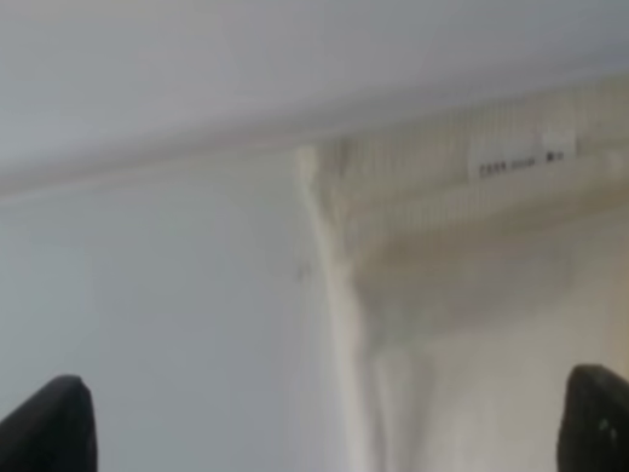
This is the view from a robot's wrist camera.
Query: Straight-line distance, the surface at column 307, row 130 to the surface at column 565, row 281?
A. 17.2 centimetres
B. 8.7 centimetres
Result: B.
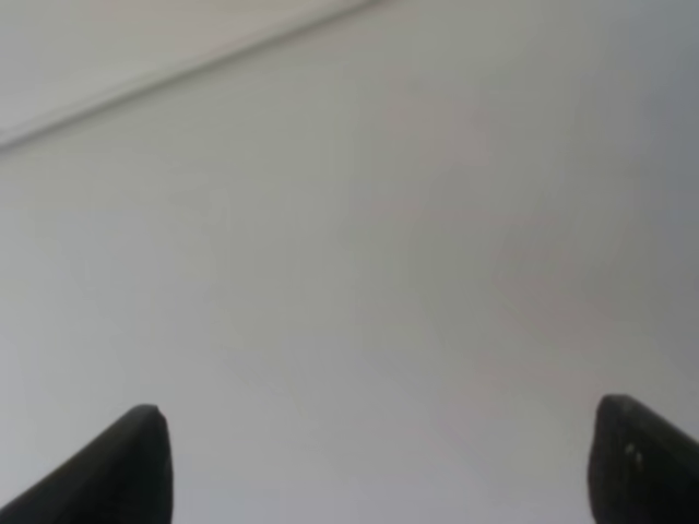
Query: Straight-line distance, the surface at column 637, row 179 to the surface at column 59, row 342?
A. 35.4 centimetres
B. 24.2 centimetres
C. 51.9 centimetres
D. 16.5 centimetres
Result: B.
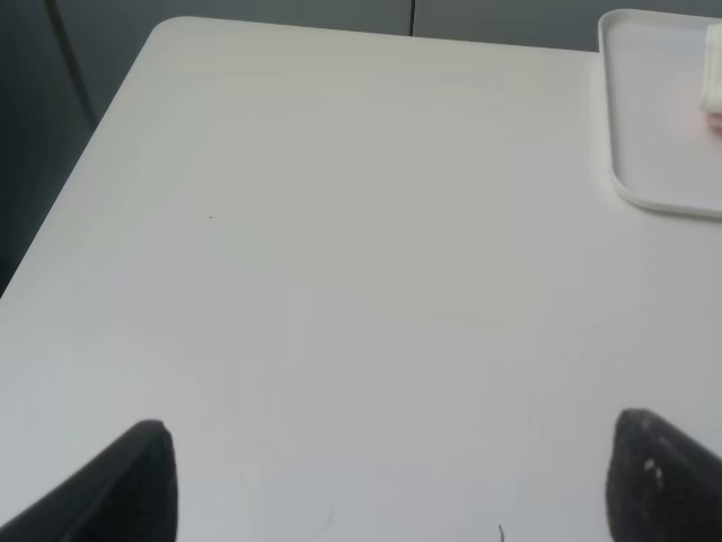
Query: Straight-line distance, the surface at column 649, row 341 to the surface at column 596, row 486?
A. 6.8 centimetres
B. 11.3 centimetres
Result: B.
